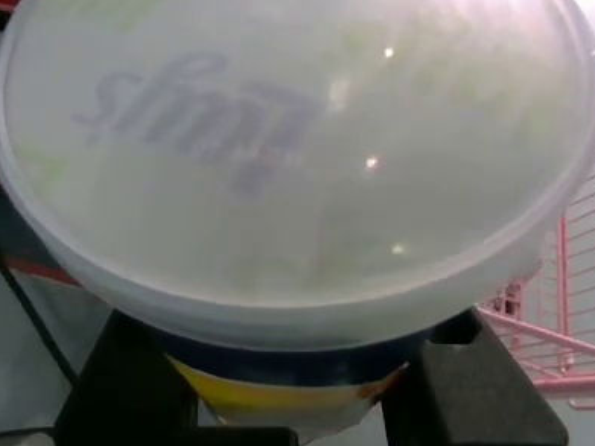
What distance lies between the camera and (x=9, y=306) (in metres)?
1.139

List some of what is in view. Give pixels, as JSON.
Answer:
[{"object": "lid", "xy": [294, 136]}]

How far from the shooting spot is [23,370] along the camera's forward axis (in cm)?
109.8

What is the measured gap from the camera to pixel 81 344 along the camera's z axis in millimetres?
1116

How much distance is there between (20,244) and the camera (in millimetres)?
1120
